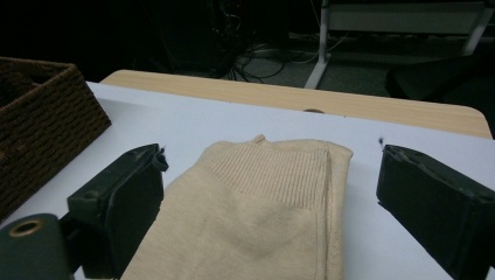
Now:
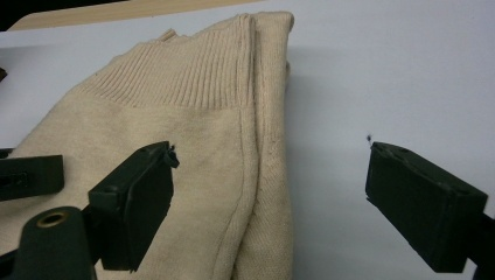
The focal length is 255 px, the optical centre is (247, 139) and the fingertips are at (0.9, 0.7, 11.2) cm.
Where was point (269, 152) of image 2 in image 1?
[333, 245]
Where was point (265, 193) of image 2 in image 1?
[331, 272]
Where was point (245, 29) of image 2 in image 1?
[324, 160]
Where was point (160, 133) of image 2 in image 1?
[262, 217]
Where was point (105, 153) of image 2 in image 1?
[224, 223]
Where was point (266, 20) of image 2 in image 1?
[335, 151]
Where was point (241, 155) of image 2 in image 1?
[315, 244]
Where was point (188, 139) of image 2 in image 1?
[279, 224]
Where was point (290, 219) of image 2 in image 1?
out of view
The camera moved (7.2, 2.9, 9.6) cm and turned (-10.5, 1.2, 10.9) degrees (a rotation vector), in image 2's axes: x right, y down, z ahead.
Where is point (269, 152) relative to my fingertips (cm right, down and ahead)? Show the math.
Same point in image 1: (333, 245)
Lens distortion: small
Without the rotation = (333, 245) rotated by (10.5, -1.2, -10.9) degrees = (336, 177)
Disparity in x = 336 - 269 = 67 px
Pixels from centre = 336 - 247 = 89 px
Depth = (focal length * move right - pixels from centre * move ahead) / disparity = (255 * 7.2 - 89 * 9.6) / 67 = (1836 - 854.4) / 67 = 981.6 / 67 = 14.7 cm
Right of the camera = (x - centre x) * depth / focal length = (269 - 247) * 14.7 / 255 = 1.3 cm
Down from the camera = (y - centre y) * depth / focal length = (152 - 139) * 14.7 / 255 = 0.7 cm
Offset = (right, down, depth) - fingertips = (1.3, 0.7, 14.7) - (0.9, 0.7, 11.2) = (0.4, 0.0, 3.5) cm
Between the fingers? no
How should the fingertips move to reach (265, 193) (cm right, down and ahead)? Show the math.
Same point in image 1: (331, 272)
Lens distortion: small
Without the rotation = (331, 272) rotated by (10.5, -1.2, -10.9) degrees = (337, 201)
Disparity in x = 337 - 265 = 72 px
Pixels from centre = 337 - 247 = 90 px
Depth = (focal length * move right - pixels from centre * move ahead) / disparity = (255 * 7.2 - 90 * 9.6) / 72 = (1836 - 864) / 72 = 972 / 72 = 13.5 cm
Right of the camera = (x - centre x) * depth / focal length = (265 - 247) * 13.5 / 255 = 1.0 cm
Down from the camera = (y - centre y) * depth / focal length = (193 - 139) * 13.5 / 255 = 2.9 cm
Offset = (right, down, depth) - fingertips = (1.0, 2.9, 13.5) - (0.9, 0.7, 11.2) = (0.1, 2.2, 2.3) cm
Between the fingers? no
